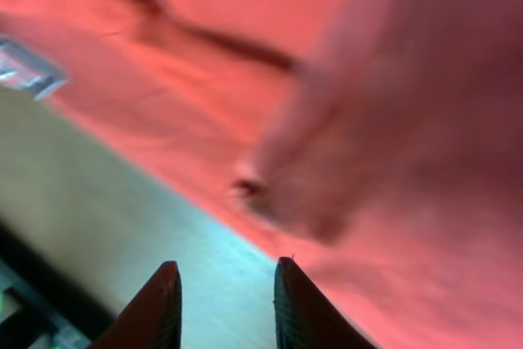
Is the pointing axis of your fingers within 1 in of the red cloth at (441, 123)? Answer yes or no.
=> No.
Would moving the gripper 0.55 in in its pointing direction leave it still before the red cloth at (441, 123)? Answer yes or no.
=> Yes.
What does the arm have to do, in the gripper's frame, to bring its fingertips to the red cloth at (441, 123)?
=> 2.5 in right; 1.3 in up; 1.2 in forward.
